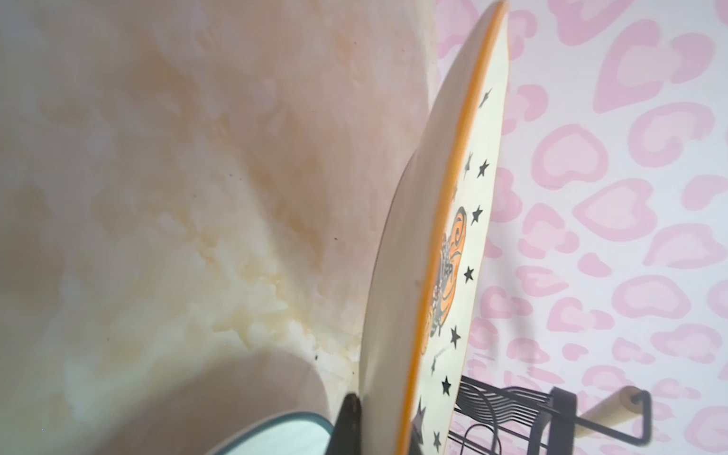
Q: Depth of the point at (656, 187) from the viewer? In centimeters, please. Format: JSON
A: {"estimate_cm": 31.4}
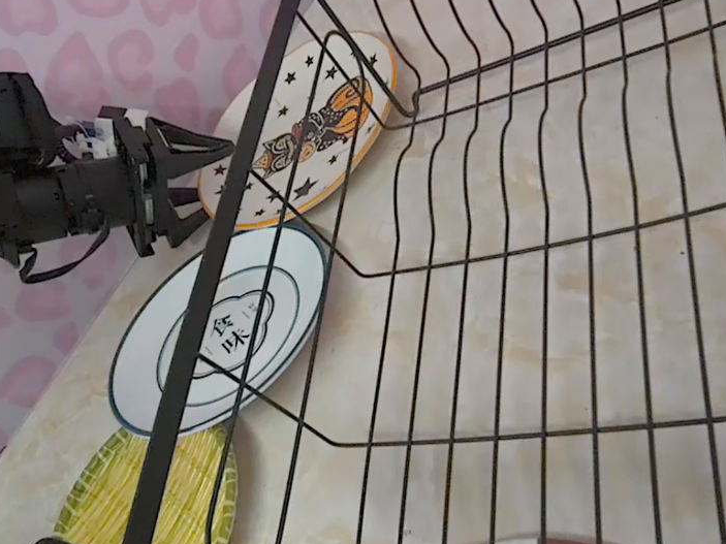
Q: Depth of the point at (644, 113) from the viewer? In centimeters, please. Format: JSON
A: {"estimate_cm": 46.6}
